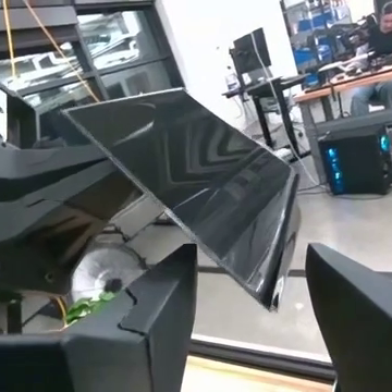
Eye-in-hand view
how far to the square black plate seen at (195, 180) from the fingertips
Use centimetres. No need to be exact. Around 3 centimetres, I'd say.
